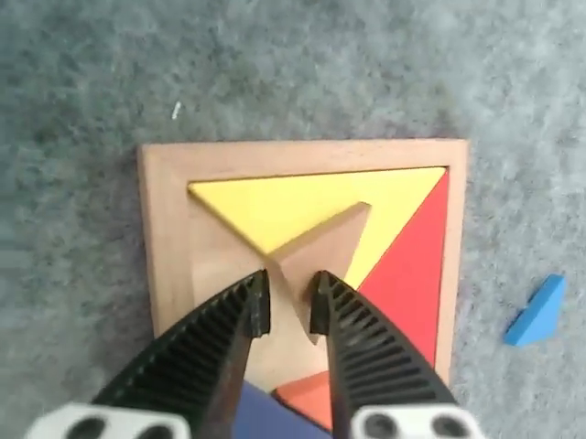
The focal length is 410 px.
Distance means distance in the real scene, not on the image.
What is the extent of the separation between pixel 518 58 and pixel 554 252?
0.112m

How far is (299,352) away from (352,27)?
0.379 feet

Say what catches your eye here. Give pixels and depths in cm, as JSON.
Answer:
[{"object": "yellow triangle", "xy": [276, 206], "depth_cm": 13.0}, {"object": "tray", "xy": [166, 248], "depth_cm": 11.5}, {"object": "red triangle", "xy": [412, 265], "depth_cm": 16.9}, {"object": "wood-coloured triangle", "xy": [320, 248], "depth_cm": 13.5}]

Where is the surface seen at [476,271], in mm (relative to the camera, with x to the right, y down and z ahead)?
(91, 27, 203)

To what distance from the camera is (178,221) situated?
0.379 feet

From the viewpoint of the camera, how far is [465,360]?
0.213 metres

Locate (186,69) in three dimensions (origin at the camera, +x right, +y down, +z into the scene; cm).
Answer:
(-2.8, -4.0, 11.3)

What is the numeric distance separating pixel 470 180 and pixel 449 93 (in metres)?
0.042

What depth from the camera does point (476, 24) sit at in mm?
176

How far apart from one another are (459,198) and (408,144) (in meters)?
0.040

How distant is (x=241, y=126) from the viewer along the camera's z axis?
0.124 m

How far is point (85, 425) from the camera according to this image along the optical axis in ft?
0.235

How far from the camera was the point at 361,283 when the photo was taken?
15.7 centimetres

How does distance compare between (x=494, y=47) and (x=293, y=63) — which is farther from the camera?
(x=494, y=47)

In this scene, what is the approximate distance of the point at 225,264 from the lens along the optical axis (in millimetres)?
130

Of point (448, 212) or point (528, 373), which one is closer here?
point (448, 212)

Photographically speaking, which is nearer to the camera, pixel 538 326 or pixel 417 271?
pixel 417 271

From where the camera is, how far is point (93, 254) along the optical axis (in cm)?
11.1
